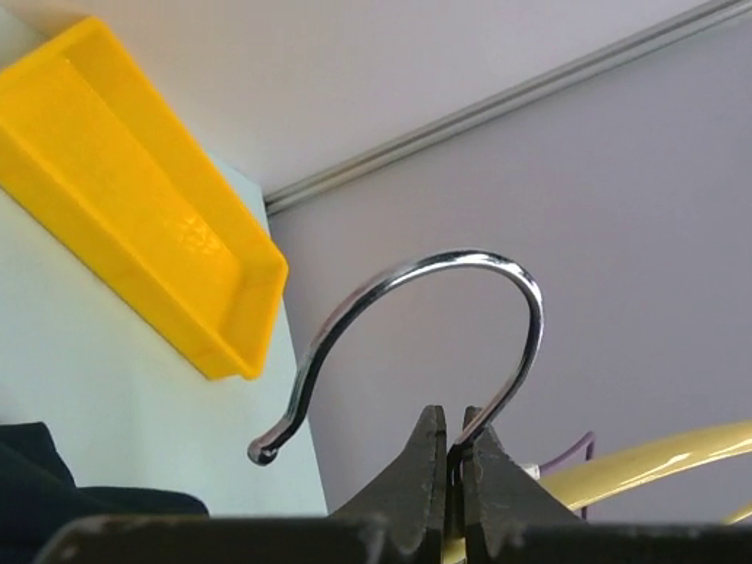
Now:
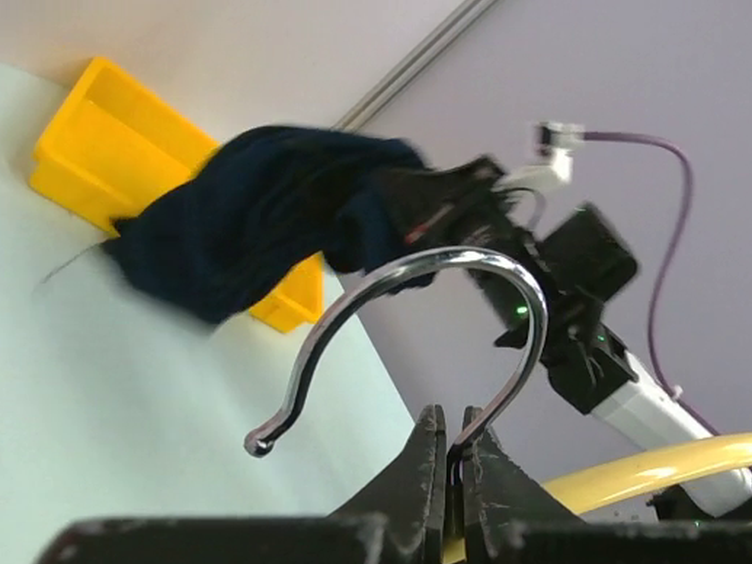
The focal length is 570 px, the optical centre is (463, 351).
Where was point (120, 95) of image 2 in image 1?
[105, 65]
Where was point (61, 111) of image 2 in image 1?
[22, 61]
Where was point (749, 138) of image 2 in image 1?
[748, 315]
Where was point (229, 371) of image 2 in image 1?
[128, 415]
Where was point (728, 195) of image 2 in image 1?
[715, 364]
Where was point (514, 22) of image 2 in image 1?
[546, 128]
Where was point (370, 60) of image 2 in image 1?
[391, 116]
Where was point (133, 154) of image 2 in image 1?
[97, 133]
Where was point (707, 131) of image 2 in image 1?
[709, 295]
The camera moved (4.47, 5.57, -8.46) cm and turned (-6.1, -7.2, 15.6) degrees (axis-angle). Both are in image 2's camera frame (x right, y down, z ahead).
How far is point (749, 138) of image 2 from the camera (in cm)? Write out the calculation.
Match in image 1: (748, 315)
Lens distortion: small
Without the rotation = (748, 315) rotated by (6.1, 7.2, -15.6) degrees = (819, 156)
Disparity in x = 819 - 749 = 70 px
Pixels from centre = 819 - 463 = 356 px
Depth = (focal length * move right - pixels from centre * move ahead) / disparity = (570 * 4.47 - 356 * (-8.46)) / 70 = (2547.9 - (-3011.76)) / 70 = 5559.66 / 70 = 79.4 cm
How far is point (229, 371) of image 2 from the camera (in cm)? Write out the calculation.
Match in image 1: (128, 415)
Lens distortion: small
Without the rotation = (128, 415) rotated by (6.1, 7.2, -15.6) degrees = (240, 425)
Disparity in y = 425 - 371 = 54 px
Pixels from centre = 425 - 351 = 74 px
Depth = (focal length * move down - pixels from centre * move ahead) / disparity = (570 * 5.57 - 74 * (-8.46)) / 54 = (3174.9 - (-626.04)) / 54 = 3800.94 / 54 = 70.4 cm
